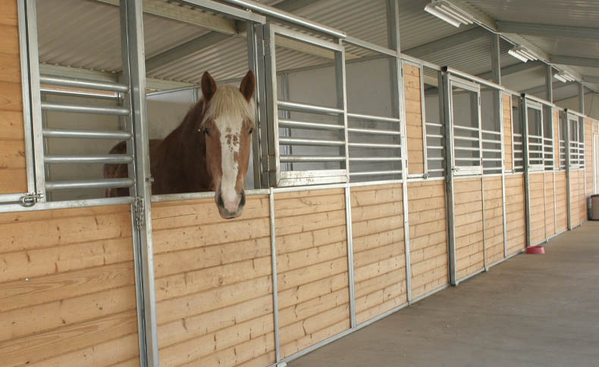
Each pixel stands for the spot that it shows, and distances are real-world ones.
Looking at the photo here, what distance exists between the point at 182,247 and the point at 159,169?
73cm

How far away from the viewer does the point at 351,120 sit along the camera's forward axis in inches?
168

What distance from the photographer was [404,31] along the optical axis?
22.8ft

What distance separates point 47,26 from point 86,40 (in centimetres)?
56

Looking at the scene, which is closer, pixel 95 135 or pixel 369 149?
pixel 95 135

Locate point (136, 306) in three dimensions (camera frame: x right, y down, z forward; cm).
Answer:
(-70, 53, 196)

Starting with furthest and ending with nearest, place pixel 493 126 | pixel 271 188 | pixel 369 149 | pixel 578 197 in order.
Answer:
pixel 578 197, pixel 493 126, pixel 369 149, pixel 271 188

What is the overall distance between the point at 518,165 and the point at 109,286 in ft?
21.8

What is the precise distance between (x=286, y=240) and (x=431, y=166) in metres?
3.85

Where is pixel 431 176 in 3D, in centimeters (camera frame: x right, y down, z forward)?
(131, -7, 454)

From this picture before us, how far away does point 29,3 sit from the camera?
1.65m

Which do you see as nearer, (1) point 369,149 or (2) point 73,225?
(2) point 73,225

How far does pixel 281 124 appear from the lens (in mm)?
2715

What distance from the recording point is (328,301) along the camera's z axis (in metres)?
3.06

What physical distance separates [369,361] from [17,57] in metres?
2.35

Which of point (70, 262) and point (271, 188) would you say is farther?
point (271, 188)

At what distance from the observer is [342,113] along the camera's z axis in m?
3.19

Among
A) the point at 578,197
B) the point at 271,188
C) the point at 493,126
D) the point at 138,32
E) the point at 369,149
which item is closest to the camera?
the point at 138,32

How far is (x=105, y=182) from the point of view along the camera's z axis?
190cm

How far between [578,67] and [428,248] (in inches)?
353

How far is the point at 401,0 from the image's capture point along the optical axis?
5777 millimetres

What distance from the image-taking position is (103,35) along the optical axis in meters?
5.81

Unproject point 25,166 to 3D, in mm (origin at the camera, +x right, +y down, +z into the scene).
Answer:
(-976, -59, 1627)
